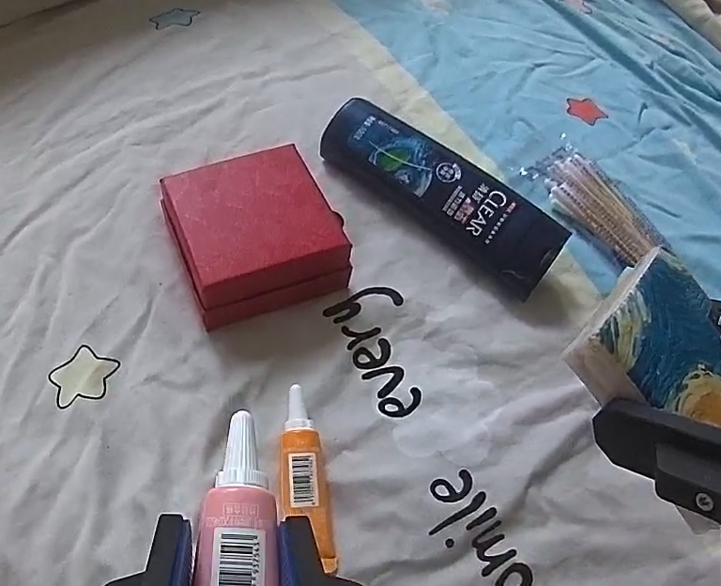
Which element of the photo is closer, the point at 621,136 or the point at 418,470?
the point at 418,470

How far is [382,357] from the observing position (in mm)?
259

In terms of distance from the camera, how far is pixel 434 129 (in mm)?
346

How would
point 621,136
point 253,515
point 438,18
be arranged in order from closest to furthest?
point 253,515 < point 621,136 < point 438,18

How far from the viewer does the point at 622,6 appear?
485 mm

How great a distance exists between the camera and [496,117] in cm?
36.1

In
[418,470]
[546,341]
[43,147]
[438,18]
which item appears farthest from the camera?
[438,18]

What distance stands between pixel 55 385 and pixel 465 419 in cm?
18.4

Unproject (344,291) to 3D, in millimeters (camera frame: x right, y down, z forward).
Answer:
(-8, -1, 273)

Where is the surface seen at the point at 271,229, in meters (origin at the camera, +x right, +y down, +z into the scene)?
(-0.037, -0.027, 0.245)

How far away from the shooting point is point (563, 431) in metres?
0.255

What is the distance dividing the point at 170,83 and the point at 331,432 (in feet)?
0.798

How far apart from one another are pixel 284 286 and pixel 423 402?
79 mm

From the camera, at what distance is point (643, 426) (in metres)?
0.123

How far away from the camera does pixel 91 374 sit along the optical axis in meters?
0.233

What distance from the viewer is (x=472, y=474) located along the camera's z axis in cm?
23.8

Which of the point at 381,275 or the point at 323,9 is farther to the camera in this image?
the point at 323,9

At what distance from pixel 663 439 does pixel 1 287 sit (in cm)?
28.4

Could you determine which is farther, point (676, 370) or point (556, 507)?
point (556, 507)

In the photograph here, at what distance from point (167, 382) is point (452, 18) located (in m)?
0.356

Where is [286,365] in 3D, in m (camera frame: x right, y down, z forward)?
(-0.032, 0.032, 0.249)

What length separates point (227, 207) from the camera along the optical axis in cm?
24.9

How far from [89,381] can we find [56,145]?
160mm
